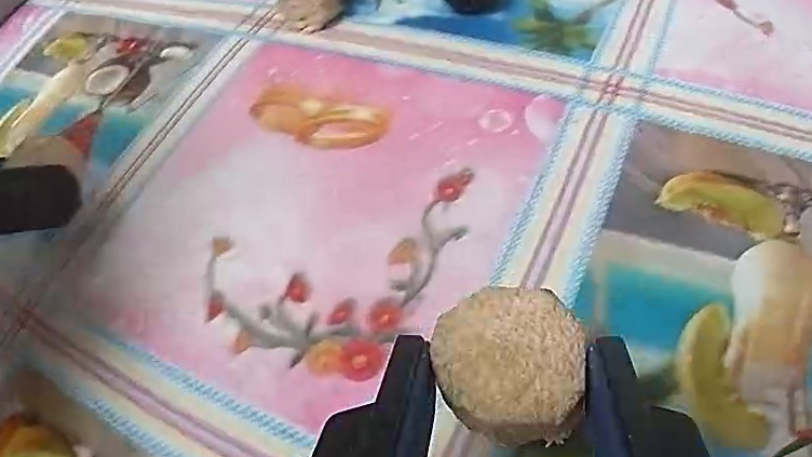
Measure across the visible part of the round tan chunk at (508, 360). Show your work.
Actual size ~ 3.0 cm
Edges: (508, 287), (508, 445)
Apparent size = 445 - 287 = 158 px
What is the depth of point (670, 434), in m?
0.089
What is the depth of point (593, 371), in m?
0.110
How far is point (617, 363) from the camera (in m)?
0.108
